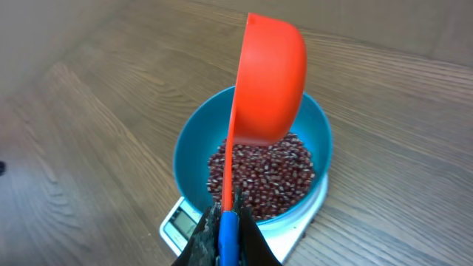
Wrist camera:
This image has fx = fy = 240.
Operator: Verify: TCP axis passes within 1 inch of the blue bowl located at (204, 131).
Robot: no
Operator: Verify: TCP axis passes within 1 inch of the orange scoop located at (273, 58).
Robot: no
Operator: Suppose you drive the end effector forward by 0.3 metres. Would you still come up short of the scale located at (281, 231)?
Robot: no
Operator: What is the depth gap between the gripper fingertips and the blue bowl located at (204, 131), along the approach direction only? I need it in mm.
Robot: Approximately 212 millimetres.
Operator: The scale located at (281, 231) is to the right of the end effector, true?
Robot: yes
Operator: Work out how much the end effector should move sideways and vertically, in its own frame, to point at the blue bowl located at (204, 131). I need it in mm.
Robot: The gripper should go 41 millimetres to the left and 59 millimetres down.
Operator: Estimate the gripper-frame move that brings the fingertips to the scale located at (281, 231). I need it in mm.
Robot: Using the gripper's own axes, the move from the fingertips to the scale located at (281, 231) is 53 millimetres to the right, 143 millimetres down and 127 millimetres forward.
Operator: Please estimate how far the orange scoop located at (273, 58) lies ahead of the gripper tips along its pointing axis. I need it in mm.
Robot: Estimated 39 millimetres.
